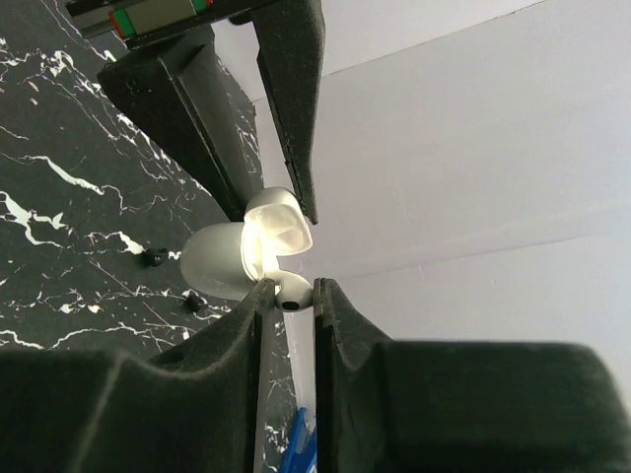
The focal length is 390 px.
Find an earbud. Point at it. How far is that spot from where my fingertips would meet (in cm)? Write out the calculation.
Where the fingertips would meet: at (295, 283), depth ≈ 14.9 cm
Earbud: at (294, 298), depth ≈ 14.7 cm
Forward = object depth - fingertip depth = 14.7 - 14.9 = -0.2 cm
Right of the fingertips ≈ 0.0 cm
Down from the fingertips ≈ 0.5 cm
Total distance = √(forward² + right² + down²) = √((-0.2)² + 0.0² + 0.5²) = 0.5 cm
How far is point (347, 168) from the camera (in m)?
0.703
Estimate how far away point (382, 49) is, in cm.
72.2
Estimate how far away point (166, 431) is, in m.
0.045
